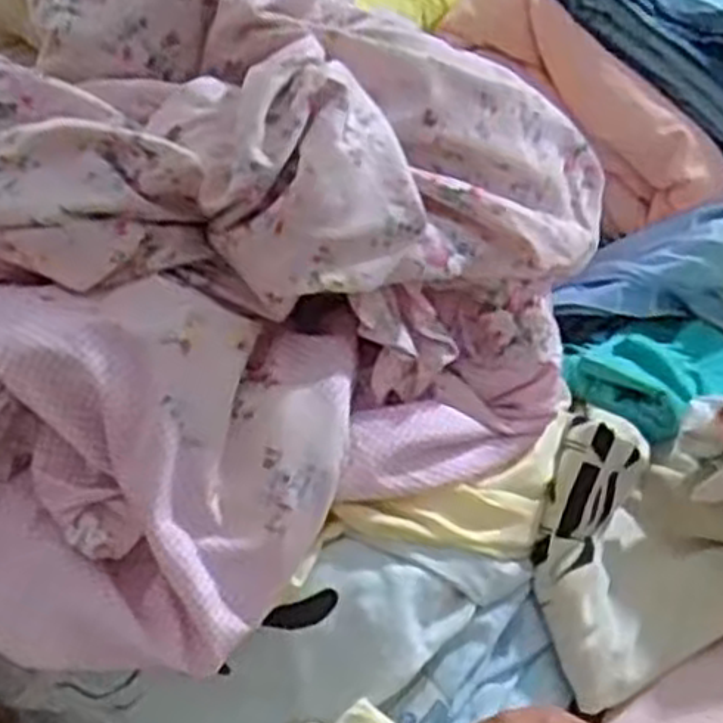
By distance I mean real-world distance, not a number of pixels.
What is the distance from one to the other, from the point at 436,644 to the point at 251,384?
0.551 feet

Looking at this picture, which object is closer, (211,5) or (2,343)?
(2,343)

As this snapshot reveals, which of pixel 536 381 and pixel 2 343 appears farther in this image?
pixel 536 381

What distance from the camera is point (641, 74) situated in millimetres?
844

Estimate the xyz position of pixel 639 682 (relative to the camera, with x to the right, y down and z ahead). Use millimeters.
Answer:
(164, 191, 594)

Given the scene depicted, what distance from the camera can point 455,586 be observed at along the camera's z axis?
557 millimetres

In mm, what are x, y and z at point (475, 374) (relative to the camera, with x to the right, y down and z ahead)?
(66, 7, 590)

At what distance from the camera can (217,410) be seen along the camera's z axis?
49.4 cm

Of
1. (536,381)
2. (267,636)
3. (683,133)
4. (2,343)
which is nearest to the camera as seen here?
(2,343)

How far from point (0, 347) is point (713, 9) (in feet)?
2.166

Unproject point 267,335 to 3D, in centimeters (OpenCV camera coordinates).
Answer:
(-4.6, -1.3, 53.7)

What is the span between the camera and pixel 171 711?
1.764 ft

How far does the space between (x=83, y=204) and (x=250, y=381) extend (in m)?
0.113

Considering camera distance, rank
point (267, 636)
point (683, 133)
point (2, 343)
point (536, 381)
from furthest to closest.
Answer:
point (683, 133) → point (536, 381) → point (267, 636) → point (2, 343)

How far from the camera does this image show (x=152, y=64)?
1.879 ft

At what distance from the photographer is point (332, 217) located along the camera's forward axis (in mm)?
492

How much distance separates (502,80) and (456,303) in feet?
0.412

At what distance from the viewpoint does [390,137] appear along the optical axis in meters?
0.522

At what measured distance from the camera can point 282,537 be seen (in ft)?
1.629

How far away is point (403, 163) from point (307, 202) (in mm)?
63

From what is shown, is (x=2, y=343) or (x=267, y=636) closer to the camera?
(x=2, y=343)

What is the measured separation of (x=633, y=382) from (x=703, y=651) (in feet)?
0.590

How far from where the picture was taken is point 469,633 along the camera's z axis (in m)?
0.570
